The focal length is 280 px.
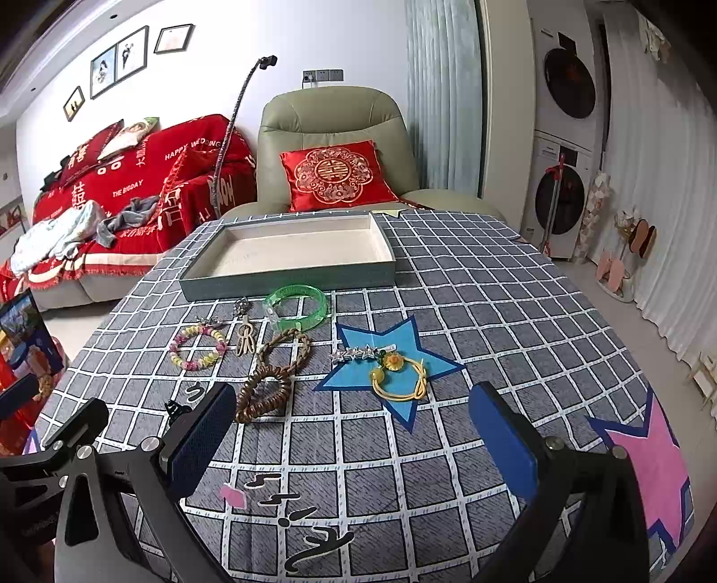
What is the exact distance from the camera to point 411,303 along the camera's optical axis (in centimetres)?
32.2

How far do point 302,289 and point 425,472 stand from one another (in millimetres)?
248

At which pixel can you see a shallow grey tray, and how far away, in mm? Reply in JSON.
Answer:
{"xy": [287, 278], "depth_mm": 332}

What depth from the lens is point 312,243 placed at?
0.46 m

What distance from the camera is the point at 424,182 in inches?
52.22

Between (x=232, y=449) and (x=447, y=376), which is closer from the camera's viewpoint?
(x=232, y=449)

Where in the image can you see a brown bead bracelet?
(262, 393)

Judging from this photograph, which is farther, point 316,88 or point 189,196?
point 316,88

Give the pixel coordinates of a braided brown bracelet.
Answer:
(285, 348)

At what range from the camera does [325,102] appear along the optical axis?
107.1 cm

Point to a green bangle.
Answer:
[296,306]

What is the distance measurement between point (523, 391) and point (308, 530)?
210 millimetres

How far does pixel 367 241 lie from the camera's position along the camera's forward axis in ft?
1.54

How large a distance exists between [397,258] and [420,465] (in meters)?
0.31

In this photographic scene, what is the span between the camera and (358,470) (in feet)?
0.55

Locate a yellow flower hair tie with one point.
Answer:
(399, 375)

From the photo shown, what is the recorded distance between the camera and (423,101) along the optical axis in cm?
115.8

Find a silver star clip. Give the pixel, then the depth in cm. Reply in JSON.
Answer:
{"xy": [359, 353], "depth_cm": 25.1}

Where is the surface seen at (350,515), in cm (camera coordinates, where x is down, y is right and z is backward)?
(13.3, 0.0, -13.9)

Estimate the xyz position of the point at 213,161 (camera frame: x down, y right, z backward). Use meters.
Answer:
(-0.761, -0.722, -1.179)

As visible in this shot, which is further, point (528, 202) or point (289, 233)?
point (528, 202)

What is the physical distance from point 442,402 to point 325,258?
0.905 feet

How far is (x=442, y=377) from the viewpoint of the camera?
0.23m
